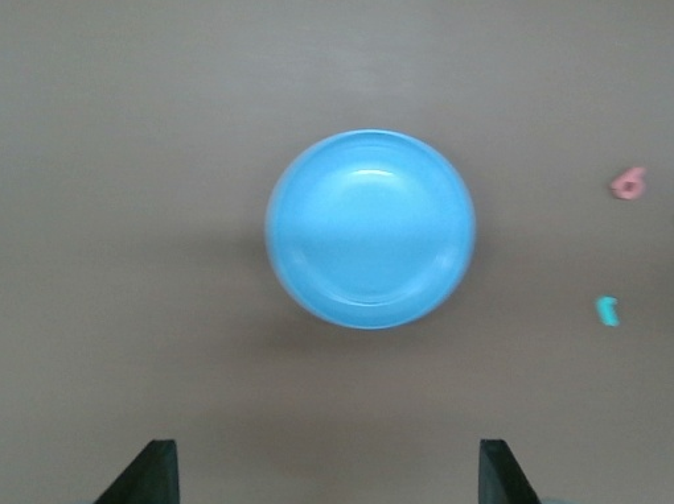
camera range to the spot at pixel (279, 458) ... 22.7 inches.
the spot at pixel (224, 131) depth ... 19.8 inches.
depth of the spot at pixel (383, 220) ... 20.2 inches.
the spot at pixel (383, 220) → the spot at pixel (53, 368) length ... 15.1 inches.
